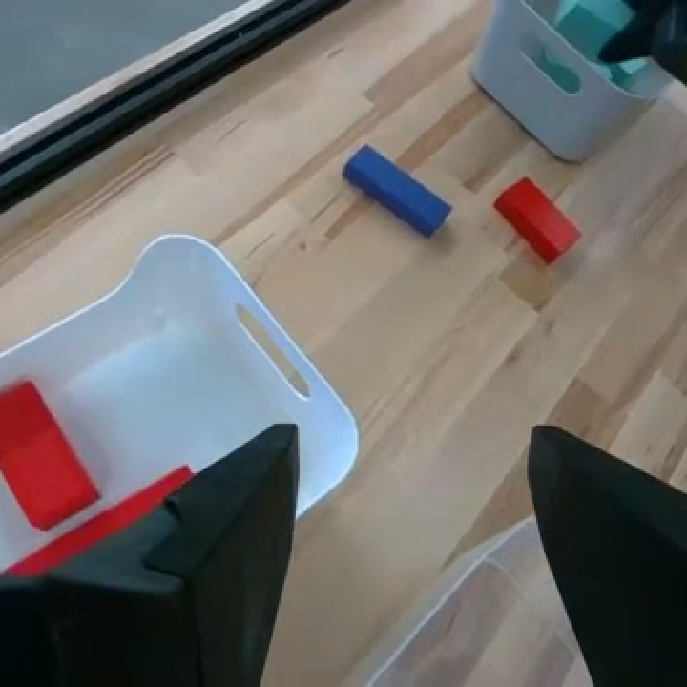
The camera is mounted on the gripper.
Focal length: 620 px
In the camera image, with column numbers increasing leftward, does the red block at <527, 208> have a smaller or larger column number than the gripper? smaller
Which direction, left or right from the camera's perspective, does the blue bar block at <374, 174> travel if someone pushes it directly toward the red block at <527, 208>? right
